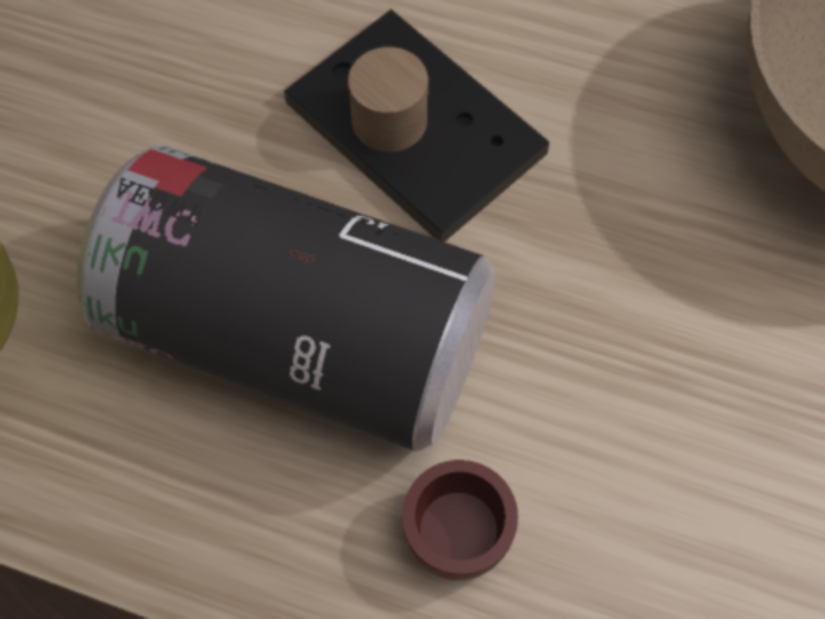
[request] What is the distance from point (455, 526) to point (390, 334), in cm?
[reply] Around 8 centimetres
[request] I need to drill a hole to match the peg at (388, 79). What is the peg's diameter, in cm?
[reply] Around 3 centimetres
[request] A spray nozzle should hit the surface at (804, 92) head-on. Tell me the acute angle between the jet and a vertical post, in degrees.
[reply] Around 46°
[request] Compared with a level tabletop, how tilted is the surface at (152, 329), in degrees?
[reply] Around 71°
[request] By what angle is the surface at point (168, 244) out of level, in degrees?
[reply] Around 18°
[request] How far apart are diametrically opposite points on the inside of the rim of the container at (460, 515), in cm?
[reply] Around 3 centimetres
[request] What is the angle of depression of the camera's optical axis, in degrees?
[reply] Around 65°
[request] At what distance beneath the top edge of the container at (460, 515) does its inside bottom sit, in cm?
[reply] Around 2 centimetres
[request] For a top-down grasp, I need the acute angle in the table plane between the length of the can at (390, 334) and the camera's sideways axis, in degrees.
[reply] Around 21°
